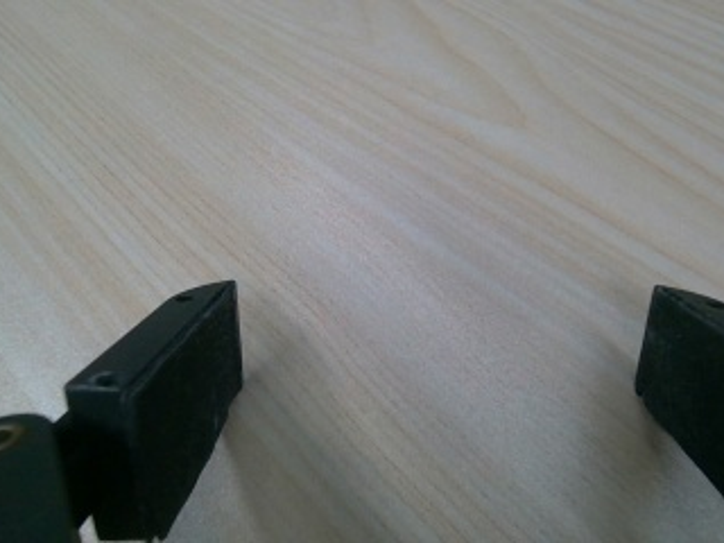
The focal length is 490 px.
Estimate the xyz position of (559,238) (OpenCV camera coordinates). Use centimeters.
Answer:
(4.9, -0.8, 11.9)

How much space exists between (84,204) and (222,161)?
36mm

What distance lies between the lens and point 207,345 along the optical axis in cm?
7.7

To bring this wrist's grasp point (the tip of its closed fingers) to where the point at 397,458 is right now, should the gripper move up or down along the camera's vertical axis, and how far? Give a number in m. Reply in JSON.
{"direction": "down", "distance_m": 0.031}

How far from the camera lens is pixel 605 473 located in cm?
9.3

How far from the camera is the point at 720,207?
0.12 metres

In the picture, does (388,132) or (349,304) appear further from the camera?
(388,132)

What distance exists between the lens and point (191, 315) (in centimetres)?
7.5

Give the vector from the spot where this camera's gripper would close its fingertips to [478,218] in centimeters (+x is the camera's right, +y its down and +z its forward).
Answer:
(1.4, -2.0, 1.1)

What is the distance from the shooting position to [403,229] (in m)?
0.12

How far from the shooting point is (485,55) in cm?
15.0

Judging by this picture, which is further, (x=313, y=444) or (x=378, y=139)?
(x=378, y=139)

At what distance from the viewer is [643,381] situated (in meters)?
0.10

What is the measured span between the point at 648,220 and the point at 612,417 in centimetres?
5.3

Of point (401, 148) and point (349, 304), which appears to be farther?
point (401, 148)

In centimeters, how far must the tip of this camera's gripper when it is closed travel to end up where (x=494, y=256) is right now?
2.0

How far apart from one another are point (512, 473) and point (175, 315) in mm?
69

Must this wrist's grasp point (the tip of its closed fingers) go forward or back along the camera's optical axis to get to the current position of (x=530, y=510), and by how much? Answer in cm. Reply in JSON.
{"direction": "back", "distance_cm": 2.0}

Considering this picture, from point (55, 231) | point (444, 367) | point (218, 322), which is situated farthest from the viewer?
point (55, 231)

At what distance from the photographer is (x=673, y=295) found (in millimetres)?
76

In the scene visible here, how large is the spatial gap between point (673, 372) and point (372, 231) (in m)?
0.07

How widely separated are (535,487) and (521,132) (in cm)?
9.2

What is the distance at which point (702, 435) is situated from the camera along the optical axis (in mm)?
70

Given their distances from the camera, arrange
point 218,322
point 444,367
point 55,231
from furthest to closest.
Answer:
point 55,231 > point 444,367 > point 218,322

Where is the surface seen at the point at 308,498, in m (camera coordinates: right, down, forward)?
(-0.010, 0.044, 0.095)

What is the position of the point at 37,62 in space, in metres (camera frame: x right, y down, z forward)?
(-0.100, -0.065, 0.157)

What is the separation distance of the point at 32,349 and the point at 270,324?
5.2cm
